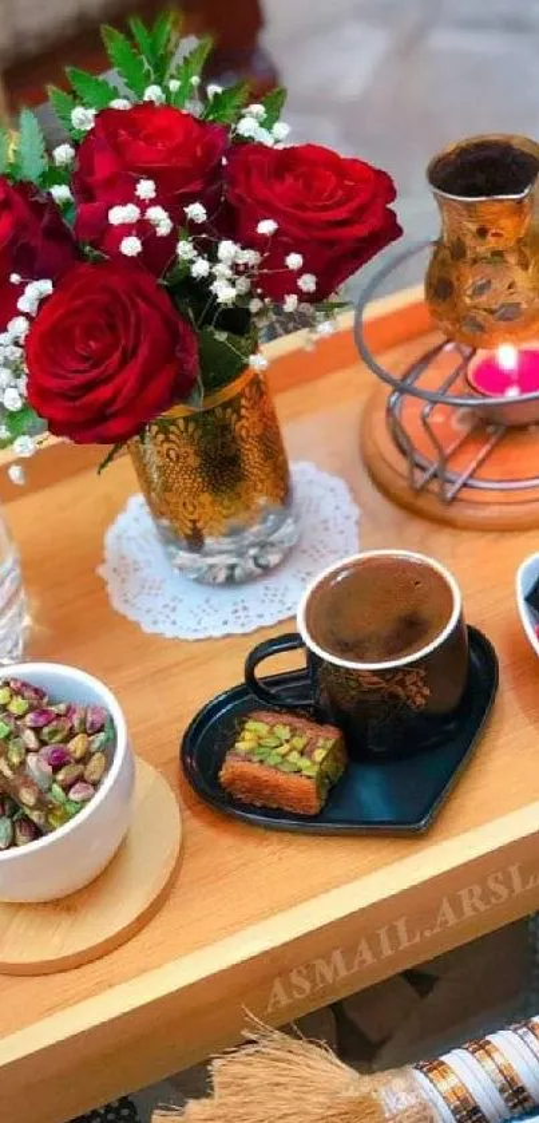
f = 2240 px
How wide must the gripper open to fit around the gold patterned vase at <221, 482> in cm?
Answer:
8.0 cm
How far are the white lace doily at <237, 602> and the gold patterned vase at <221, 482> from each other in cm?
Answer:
6.1 cm
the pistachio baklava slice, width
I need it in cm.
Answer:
4.8 cm
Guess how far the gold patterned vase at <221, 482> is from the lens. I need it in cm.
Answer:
95.2 cm
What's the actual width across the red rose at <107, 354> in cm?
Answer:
6.8 cm
